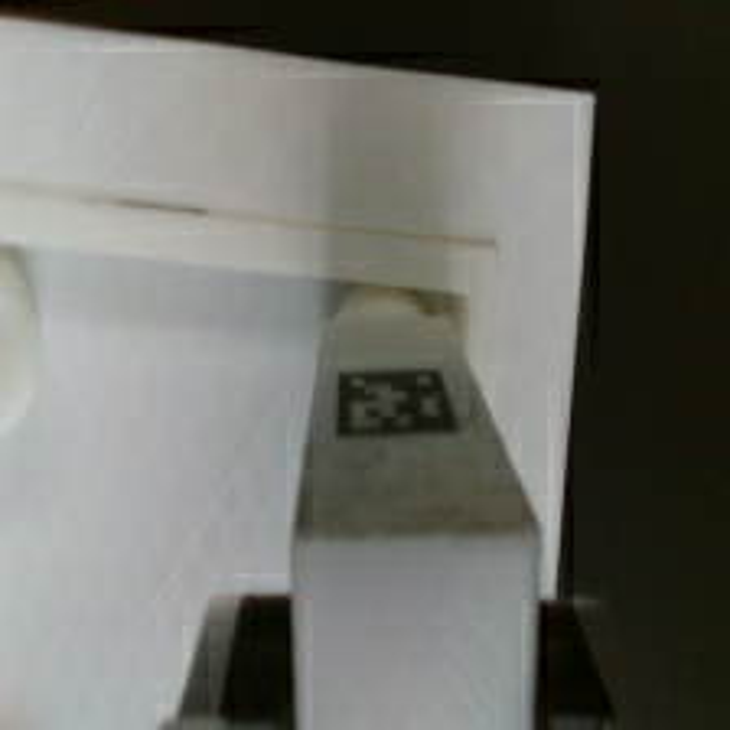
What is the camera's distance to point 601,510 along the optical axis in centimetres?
16.1

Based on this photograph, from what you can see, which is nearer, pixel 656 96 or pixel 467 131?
pixel 467 131

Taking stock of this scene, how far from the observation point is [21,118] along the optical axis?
0.381ft

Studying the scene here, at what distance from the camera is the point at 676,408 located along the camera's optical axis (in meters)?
0.157

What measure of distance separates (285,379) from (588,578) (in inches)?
3.99

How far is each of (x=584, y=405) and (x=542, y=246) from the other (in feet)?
0.156

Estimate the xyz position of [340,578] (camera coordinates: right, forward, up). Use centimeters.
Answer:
(-0.4, 6.1, -1.5)

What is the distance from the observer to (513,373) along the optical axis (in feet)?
0.412

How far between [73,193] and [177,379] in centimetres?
4.2

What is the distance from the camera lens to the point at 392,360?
94mm

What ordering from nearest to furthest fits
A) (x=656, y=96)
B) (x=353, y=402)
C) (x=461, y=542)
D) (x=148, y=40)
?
1. (x=461, y=542)
2. (x=353, y=402)
3. (x=148, y=40)
4. (x=656, y=96)

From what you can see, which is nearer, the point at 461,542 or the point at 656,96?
the point at 461,542

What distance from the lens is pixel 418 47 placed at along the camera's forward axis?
140mm

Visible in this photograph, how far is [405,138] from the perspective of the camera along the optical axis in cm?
11.8

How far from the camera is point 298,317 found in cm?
14.9

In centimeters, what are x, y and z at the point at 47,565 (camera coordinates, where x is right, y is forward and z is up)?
(-9.9, 15.8, -3.5)

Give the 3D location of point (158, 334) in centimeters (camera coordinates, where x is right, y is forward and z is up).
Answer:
(-6.1, 14.9, 0.4)

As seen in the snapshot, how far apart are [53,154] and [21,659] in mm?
99

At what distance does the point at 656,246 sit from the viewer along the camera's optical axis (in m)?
0.150

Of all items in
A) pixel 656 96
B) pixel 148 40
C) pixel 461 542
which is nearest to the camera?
pixel 461 542

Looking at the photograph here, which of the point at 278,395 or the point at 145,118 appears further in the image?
the point at 278,395

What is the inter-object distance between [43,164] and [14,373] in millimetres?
41

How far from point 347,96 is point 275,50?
0.110ft
